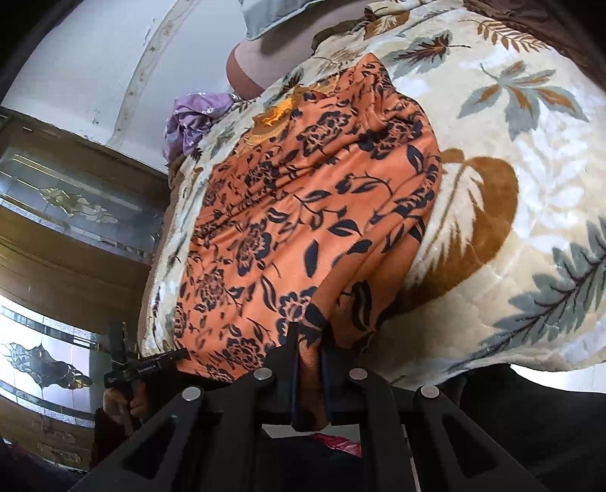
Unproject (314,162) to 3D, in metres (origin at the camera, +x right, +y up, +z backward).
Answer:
(0.009, 0.124, -0.259)

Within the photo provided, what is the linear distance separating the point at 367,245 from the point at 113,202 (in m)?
1.417

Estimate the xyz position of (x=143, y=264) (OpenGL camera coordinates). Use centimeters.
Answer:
(-87.6, 1.0, -102.4)

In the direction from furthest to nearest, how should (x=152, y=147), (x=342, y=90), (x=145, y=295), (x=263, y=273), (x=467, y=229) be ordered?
(x=152, y=147) > (x=145, y=295) > (x=342, y=90) > (x=263, y=273) > (x=467, y=229)

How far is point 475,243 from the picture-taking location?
0.126 m

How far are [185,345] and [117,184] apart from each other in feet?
3.963

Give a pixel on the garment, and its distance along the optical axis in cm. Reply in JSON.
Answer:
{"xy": [303, 212], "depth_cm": 23.5}

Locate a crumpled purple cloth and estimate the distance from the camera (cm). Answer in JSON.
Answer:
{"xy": [191, 121], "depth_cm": 64.5}

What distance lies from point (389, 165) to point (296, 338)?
172 mm

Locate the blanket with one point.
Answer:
(511, 170)

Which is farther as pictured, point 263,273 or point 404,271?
point 263,273

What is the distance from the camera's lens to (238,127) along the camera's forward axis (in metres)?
0.587

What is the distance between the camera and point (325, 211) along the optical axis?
0.728 feet

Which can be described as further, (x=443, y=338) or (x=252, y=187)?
(x=252, y=187)

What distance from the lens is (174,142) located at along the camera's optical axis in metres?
0.712

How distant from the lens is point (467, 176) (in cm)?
13.8

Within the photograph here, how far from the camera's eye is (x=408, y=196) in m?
0.163

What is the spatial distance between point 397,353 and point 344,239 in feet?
0.336

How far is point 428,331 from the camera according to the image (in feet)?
0.445

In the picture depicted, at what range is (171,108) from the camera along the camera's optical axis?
841 millimetres
